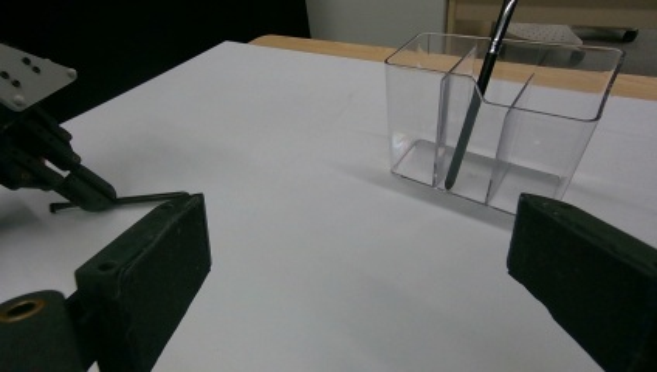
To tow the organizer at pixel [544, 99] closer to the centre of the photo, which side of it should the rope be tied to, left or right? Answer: Left.
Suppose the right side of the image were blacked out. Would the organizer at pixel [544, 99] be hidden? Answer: Yes.
